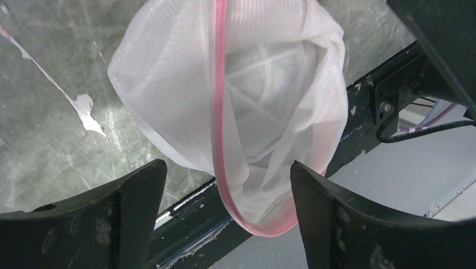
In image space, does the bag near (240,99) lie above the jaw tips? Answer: yes
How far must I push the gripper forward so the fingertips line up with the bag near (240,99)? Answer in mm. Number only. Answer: 90
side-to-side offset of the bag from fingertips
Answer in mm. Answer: right by 8
